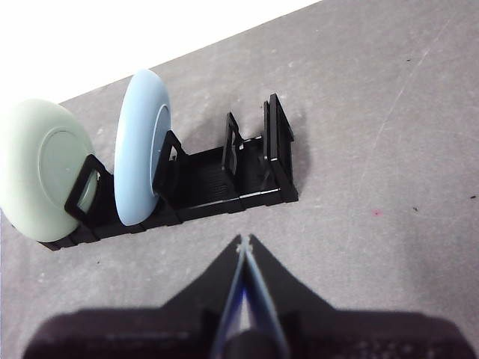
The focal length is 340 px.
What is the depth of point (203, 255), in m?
0.414
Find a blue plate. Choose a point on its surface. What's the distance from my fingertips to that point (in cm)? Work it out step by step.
Where the fingertips would meet: at (245, 243), depth ≈ 13.4 cm
Blue plate: at (145, 121), depth ≈ 35.6 cm
Forward = object depth - fingertip depth = 35.6 - 13.4 = 22.2 cm
Right of the fingertips ≈ -10.5 cm
Down from the fingertips ≈ -8.6 cm
Distance = √(forward² + right² + down²) = √(22.2² + (-10.5)² + (-8.6)²) = 26.0 cm
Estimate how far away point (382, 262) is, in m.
0.326
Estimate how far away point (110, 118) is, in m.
0.740
